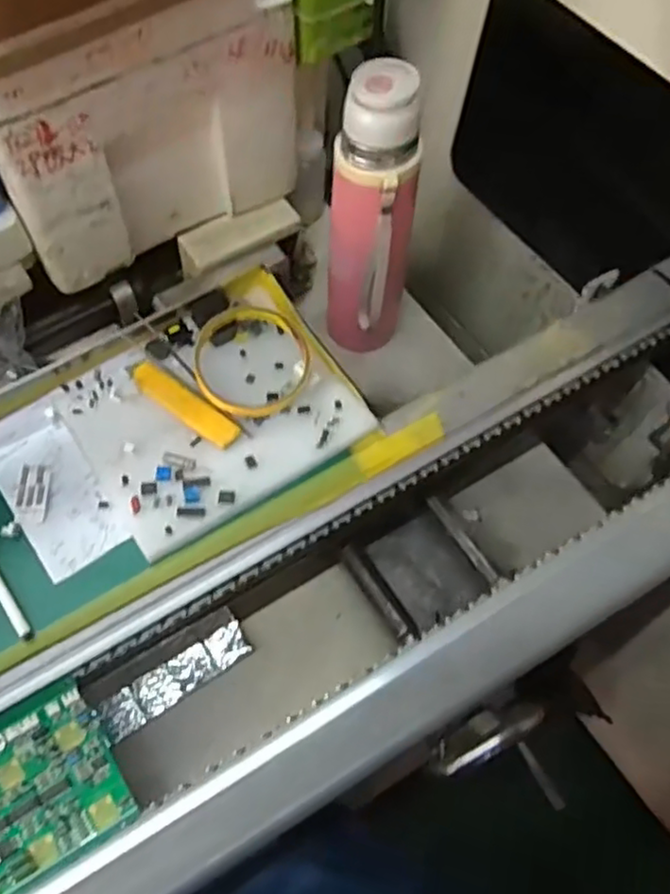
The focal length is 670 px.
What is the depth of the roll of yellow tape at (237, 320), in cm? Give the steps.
Edges: (193, 363), (311, 363)
Actual size ~ 8.6 cm
Apparent size = 311 - 193 = 118 px
Distance = focal length * actual size / apparent size = 670 * 8.6 / 118 = 48.8 cm
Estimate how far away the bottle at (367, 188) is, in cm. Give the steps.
Edges: (382, 57), (365, 353)
Actual size ~ 23.9 cm
Apparent size = sqrt((382 - 365)**2 + (353 - 57)**2) = 296 px
Distance = focal length * actual size / apparent size = 670 * 23.9 / 296 = 54.1 cm
